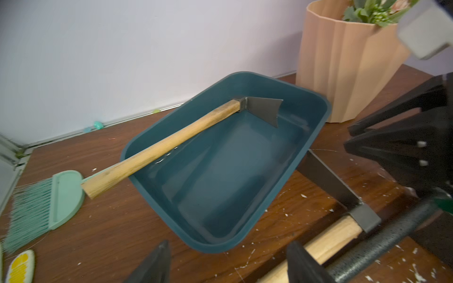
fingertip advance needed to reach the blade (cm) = 31.9
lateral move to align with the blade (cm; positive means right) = 8.7
